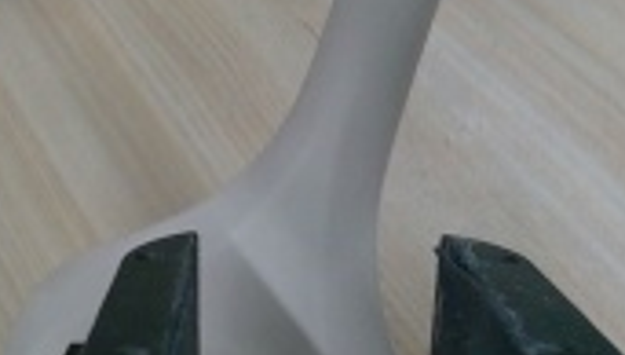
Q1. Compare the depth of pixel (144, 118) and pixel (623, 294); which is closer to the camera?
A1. Pixel (623, 294).

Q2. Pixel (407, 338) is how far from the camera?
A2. Approx. 165 millimetres.

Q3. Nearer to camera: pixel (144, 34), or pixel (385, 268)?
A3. Pixel (385, 268).

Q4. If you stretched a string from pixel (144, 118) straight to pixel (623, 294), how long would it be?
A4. Approx. 116 millimetres.

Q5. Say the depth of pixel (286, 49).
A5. Approx. 202 millimetres.

